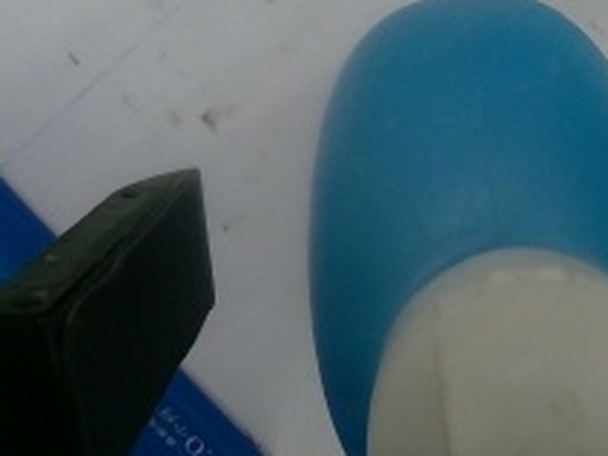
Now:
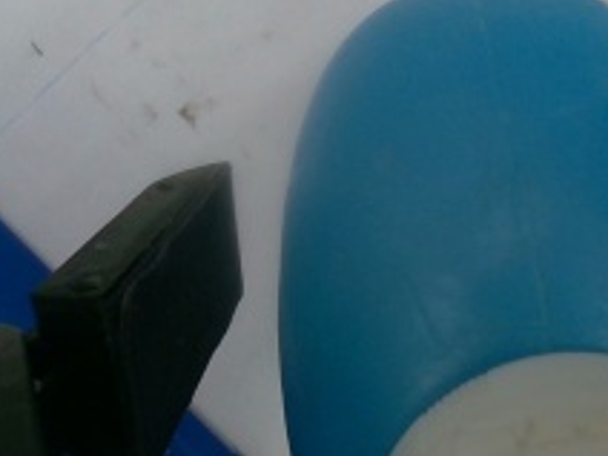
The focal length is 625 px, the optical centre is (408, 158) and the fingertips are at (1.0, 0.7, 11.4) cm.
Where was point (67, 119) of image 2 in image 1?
[99, 123]
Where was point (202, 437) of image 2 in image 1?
[213, 415]
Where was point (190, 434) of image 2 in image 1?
[203, 411]
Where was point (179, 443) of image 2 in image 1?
[193, 419]
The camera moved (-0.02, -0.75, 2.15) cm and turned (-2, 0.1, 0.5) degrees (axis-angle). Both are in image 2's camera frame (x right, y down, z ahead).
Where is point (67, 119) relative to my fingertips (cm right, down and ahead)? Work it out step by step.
In image 1: (99, 123)
Lens distortion: small
Without the rotation = (99, 123) rotated by (2, -0.1, -0.5) degrees = (96, 104)
Parallax in x = 96 - 67 = 29 px
Pixels from centre = 96 - 408 = -312 px
Depth = (focal length · move right - pixels from centre · move ahead) / parallax = (625 · (-0.02) - (-312) · 2.15) / 29 = (-12.5 - (-670.8)) / 29 = 658.3 / 29 = 22.7 cm
Right of the camera = (x - centre x) · depth / focal length = (67 - 408) · 22.7 / 625 = -12.4 cm
Down from the camera = (y - centre y) · depth / focal length = (119 - 158) · 22.7 / 625 = -1.4 cm
Offset = (right, down, depth) - fingertips = (-12.4, -1.4, 22.7) - (1.0, 0.7, 11.4) = (-13.4, -2.1, 11.3) cm
If I closed now, would that point be between the fingertips? no
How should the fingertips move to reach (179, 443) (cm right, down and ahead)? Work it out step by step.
In image 1: (193, 419)
Lens distortion: small
Without the rotation = (193, 419) rotated by (2, -0.1, -0.5) degrees = (197, 396)
Parallax in y = 396 - 443 = -47 px
Pixels from centre = 396 - 158 = 238 px
Depth = (focal length · move down - pixels from centre · move ahead) / parallax = (625 · (-0.75) - 238 · 2.15) / (-47) = (-468.75 - 511.7) / (-47) = -980.45 / (-47) = 20.9 cm
Right of the camera = (x - centre x) · depth / focal length = (179 - 408) · 20.9 / 625 = -7.7 cm
Down from the camera = (y - centre y) · depth / focal length = (443 - 158) · 20.9 / 625 = 9.5 cm
Offset = (right, down, depth) - fingertips = (-7.7, 9.5, 20.9) - (1.0, 0.7, 11.4) = (-8.7, 8.8, 9.5) cm
If I closed now, would that point be between the fingertips? no
